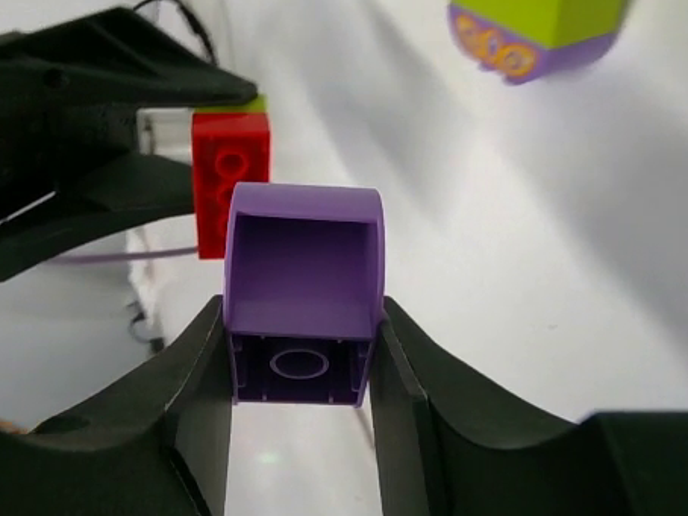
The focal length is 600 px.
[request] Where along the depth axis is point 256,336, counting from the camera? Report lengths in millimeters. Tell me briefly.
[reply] Roughly 130 mm from the viewpoint.
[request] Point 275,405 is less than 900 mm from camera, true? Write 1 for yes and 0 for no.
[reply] 1
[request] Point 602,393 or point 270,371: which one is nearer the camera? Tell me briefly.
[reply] Point 270,371.
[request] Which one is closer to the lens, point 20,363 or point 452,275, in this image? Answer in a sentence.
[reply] It looks like point 452,275 is nearer.
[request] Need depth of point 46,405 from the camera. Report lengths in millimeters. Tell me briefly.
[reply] Roughly 1539 mm from the viewpoint.
